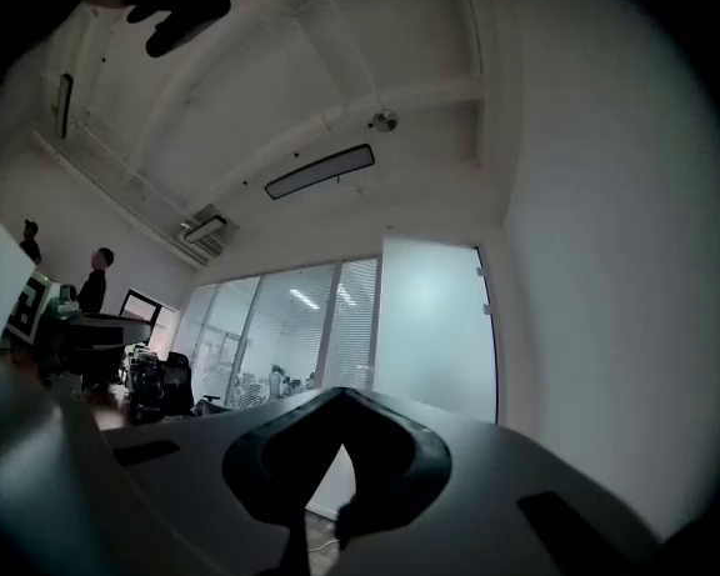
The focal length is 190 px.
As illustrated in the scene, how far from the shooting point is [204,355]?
7.194 ft

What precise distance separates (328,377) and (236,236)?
3497 millimetres

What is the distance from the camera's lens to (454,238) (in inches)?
64.92

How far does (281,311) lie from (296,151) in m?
2.12

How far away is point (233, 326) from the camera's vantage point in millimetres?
2206

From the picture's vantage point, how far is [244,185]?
2599 mm

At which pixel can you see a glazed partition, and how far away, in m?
[280, 336], 1.838 m

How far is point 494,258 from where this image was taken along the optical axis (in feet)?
4.66

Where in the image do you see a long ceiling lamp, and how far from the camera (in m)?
(320, 170), 1.566 m

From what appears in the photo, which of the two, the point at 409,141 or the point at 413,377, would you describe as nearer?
the point at 413,377

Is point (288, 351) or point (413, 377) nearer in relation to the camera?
point (413, 377)

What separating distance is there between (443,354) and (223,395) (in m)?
2.42

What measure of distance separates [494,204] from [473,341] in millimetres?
1438

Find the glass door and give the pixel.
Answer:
(434, 329)

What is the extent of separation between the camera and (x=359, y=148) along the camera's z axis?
1379 millimetres

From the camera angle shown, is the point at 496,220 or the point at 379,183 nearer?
the point at 496,220

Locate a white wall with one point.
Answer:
[600, 288]

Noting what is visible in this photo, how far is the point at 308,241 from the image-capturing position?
2367 millimetres

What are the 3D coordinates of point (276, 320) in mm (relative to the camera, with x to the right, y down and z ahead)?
(-920, 360, 1963)

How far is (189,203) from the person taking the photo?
2675mm

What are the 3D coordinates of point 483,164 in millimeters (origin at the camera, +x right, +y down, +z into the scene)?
(1578, -1573, 1950)
